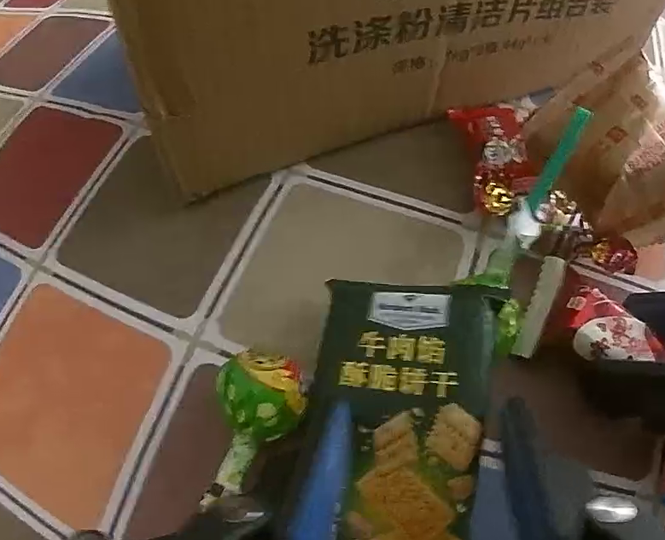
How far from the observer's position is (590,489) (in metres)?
0.08

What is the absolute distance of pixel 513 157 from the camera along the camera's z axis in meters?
0.18

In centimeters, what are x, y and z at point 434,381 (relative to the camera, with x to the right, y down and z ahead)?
(2.4, 2.6, 12.0)

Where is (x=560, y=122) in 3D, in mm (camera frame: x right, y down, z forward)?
(85, -57, 180)

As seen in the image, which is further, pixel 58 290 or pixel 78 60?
pixel 78 60

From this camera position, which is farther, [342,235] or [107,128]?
[107,128]

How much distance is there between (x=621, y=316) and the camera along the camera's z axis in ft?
0.45

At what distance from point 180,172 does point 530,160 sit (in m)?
0.12

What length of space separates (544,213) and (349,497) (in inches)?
4.19

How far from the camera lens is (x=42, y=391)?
0.502ft

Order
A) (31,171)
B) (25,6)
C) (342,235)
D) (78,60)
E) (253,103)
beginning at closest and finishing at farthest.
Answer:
(253,103)
(342,235)
(31,171)
(78,60)
(25,6)

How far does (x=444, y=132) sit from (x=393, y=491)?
14.4 centimetres

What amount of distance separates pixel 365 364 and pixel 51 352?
11.0cm

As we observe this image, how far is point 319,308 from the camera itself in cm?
16.5

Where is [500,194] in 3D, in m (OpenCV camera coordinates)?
(0.058, -0.026, 0.174)

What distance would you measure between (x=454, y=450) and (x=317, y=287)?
76 millimetres

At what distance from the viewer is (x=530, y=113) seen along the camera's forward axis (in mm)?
194

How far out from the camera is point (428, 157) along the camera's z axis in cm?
19.7

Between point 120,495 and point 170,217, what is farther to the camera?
point 170,217

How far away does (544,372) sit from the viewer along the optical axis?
149 millimetres

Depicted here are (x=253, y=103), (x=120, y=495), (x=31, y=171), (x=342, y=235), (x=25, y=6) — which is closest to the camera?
(x=120, y=495)

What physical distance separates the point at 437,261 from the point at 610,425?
7.8 centimetres

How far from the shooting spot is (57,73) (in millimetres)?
243
